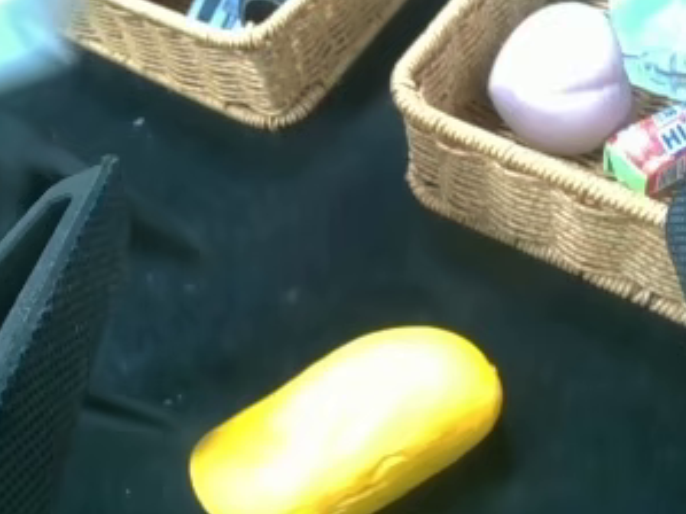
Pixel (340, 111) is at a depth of 40.4 cm.
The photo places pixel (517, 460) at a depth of 29.1 cm.
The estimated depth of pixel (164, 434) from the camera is 32.5 cm.
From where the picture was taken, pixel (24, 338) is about 8.9 cm away.
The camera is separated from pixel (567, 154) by 34.3 cm.
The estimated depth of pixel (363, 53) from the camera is 42.3 cm.
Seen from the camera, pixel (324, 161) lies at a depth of 38.7 cm.
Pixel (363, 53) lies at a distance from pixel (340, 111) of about 4.3 cm.
